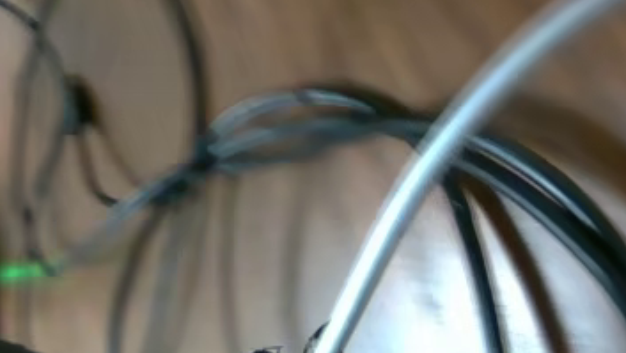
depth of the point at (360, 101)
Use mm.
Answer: 159 mm.
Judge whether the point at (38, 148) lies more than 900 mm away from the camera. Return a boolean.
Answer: False
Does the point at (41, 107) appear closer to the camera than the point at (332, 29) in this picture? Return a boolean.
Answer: False
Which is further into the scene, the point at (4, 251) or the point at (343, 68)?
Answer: The point at (4, 251).
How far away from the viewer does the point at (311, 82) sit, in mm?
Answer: 175 mm.
